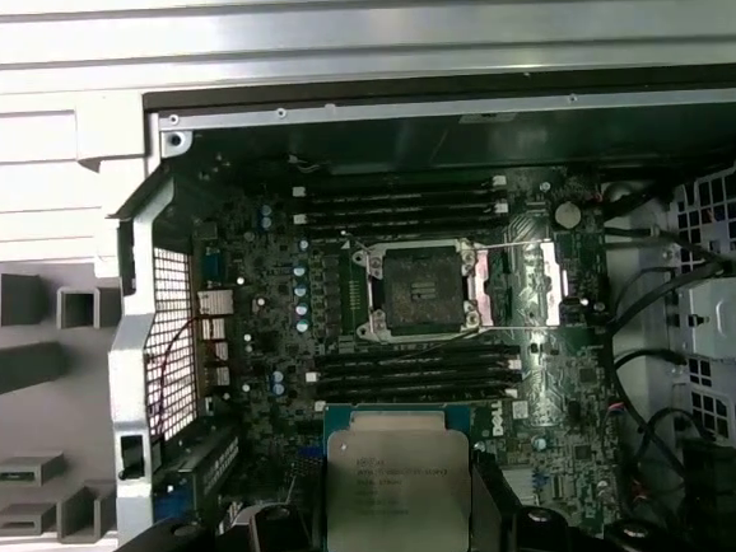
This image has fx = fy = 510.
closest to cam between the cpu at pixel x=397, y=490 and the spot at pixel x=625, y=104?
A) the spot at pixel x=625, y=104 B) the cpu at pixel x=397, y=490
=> B
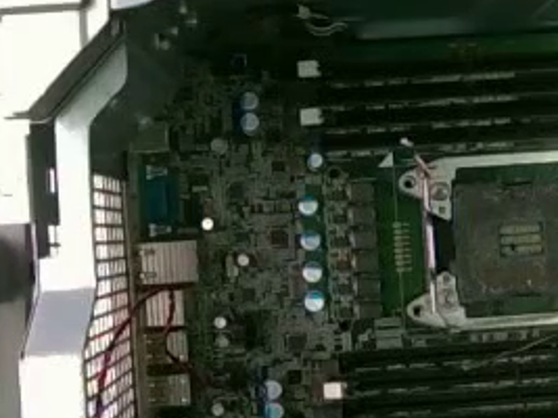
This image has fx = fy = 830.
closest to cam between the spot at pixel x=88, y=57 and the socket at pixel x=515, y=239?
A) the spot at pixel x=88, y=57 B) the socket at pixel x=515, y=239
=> A
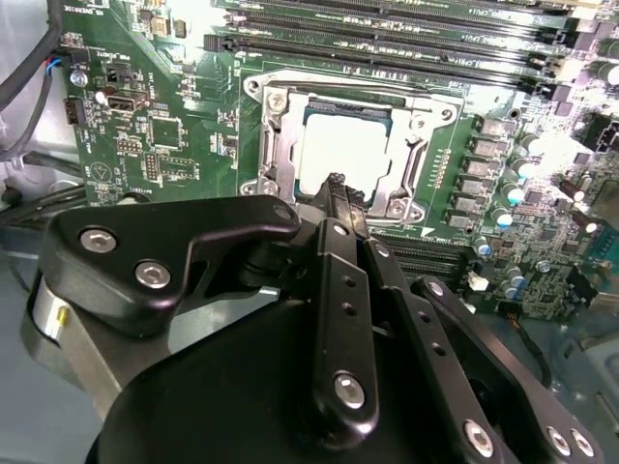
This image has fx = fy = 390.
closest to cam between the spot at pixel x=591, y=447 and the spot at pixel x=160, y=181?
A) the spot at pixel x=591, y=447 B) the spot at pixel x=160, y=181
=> A
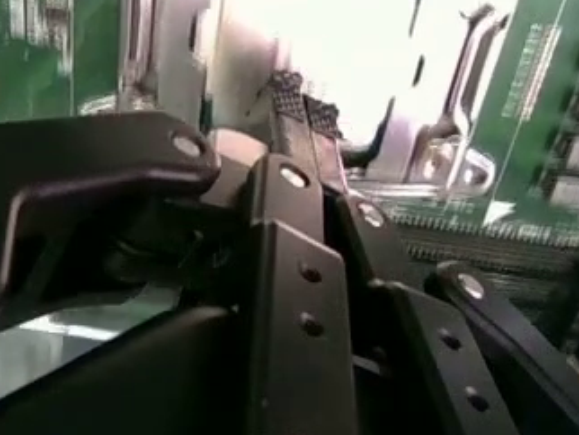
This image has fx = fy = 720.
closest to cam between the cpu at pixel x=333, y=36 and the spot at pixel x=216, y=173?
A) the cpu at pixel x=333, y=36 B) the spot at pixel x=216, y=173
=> B
